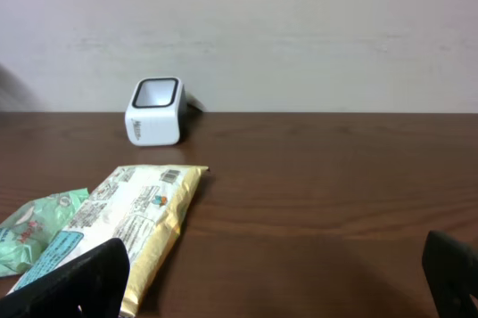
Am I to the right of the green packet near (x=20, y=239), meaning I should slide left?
Yep.

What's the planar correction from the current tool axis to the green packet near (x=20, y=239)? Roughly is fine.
Shift 24 centimetres left and 11 centimetres down.

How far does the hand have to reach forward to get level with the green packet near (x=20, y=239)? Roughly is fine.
14 centimetres or so.

